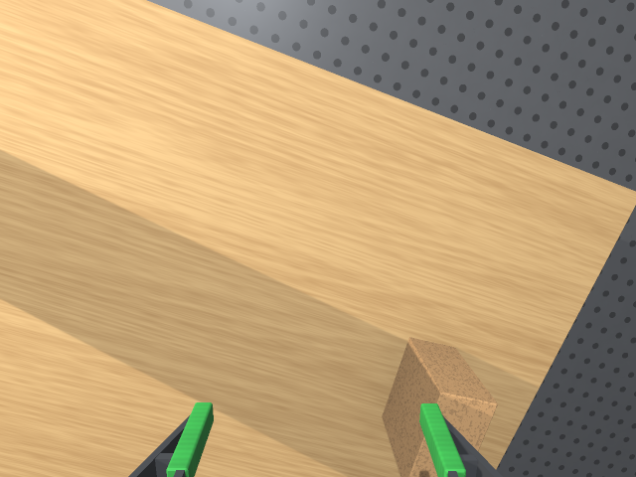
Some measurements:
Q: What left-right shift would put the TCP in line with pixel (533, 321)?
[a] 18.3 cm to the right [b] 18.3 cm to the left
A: a
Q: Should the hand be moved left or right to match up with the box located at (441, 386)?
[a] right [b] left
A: a
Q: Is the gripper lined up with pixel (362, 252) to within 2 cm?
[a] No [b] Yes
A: a
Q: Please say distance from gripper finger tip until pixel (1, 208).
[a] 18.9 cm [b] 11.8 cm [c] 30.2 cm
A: c
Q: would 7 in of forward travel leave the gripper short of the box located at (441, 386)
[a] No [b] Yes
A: a
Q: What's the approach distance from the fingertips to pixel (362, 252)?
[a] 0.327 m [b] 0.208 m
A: b
